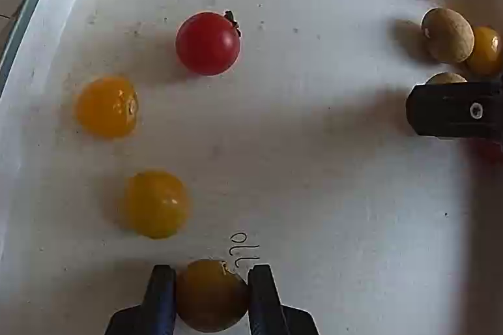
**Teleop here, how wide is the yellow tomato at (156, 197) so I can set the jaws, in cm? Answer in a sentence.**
My estimate is 2.0cm.

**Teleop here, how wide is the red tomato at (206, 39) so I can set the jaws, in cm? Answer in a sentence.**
My estimate is 2.2cm.

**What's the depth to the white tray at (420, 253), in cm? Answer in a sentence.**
It's 13.9cm away.

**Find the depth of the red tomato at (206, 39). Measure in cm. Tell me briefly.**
Looks like 13.1cm.

